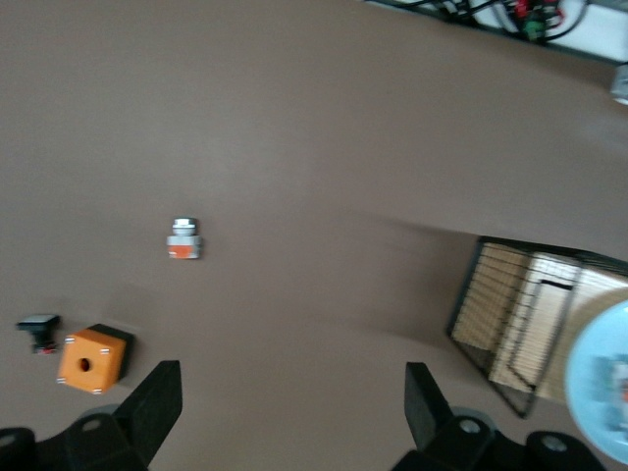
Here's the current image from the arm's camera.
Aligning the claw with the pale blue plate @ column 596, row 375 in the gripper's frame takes 12 inches to the right and 4 inches down.
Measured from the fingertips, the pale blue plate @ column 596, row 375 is 15 inches away.
